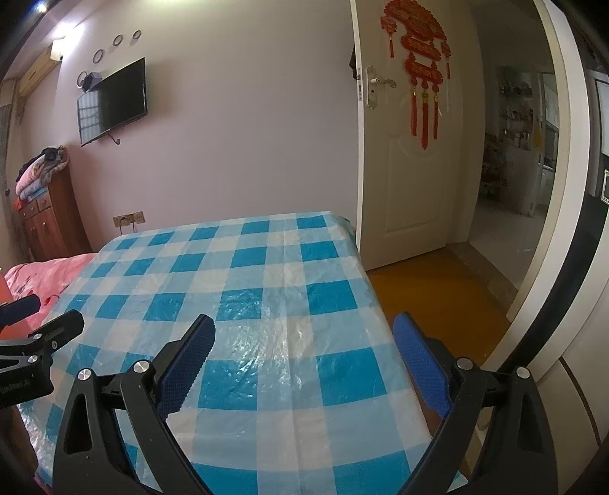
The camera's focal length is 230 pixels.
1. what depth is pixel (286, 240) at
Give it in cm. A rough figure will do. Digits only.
41
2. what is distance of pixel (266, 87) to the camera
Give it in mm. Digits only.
1098
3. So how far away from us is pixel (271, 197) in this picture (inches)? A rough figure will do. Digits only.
57
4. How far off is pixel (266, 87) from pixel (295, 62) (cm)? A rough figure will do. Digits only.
23
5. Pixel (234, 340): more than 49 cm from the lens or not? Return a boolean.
False
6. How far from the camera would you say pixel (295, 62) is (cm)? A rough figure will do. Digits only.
102
